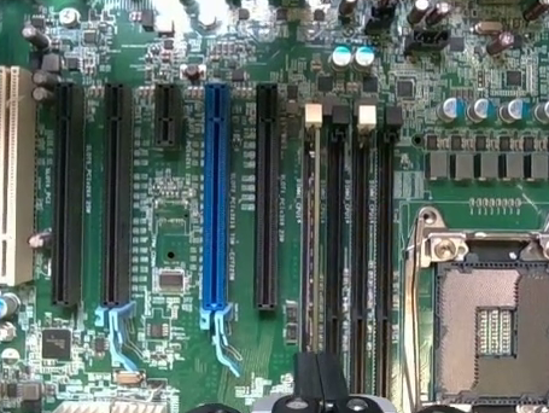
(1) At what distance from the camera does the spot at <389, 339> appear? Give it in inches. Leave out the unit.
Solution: 7.8
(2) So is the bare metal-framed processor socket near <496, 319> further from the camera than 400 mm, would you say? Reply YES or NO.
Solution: NO.
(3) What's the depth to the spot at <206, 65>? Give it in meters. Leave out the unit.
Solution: 0.198
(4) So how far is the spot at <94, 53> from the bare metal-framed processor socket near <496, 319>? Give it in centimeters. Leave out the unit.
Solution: 20.2
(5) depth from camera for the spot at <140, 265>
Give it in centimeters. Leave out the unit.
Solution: 19.9
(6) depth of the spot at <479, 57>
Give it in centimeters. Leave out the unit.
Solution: 19.7
